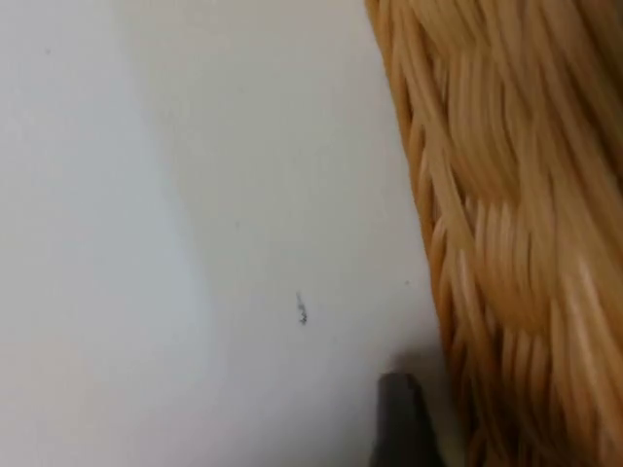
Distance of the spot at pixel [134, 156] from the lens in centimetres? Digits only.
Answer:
10.9
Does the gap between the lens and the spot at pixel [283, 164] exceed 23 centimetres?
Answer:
no
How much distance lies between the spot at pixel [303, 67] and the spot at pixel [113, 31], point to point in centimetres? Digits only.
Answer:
3.7
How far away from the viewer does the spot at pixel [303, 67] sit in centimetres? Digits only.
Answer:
12.3
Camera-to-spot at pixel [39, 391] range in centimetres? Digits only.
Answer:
10.3
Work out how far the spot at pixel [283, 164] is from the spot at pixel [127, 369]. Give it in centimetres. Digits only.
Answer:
4.9
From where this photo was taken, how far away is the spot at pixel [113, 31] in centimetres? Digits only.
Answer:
10.8
